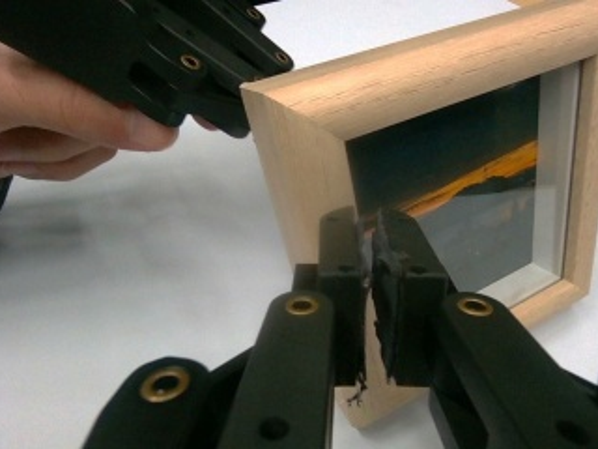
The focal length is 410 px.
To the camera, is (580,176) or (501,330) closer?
(501,330)

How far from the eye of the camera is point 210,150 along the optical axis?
0.268m

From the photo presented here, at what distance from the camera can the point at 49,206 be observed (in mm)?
244

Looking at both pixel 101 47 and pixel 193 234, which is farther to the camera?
pixel 193 234

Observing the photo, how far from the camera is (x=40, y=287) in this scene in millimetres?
208

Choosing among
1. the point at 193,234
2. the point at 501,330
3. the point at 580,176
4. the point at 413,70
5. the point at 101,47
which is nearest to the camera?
the point at 501,330

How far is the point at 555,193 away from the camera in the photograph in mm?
148

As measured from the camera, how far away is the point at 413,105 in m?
0.092

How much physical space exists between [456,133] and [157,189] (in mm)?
188

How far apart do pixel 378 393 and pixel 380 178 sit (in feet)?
0.229

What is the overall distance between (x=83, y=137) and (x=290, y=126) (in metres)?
0.083

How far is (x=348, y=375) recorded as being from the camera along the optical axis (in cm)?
8.0

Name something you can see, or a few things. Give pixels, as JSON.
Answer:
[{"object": "glass", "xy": [479, 208]}]

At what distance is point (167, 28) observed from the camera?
11.7 centimetres

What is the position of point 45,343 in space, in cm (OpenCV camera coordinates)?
(-11.3, 5.3, 18.8)

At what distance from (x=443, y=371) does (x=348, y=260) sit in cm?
2.6

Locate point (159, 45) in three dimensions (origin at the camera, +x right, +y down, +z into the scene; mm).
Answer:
(-38, -49, 114)

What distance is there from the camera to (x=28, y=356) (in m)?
0.184
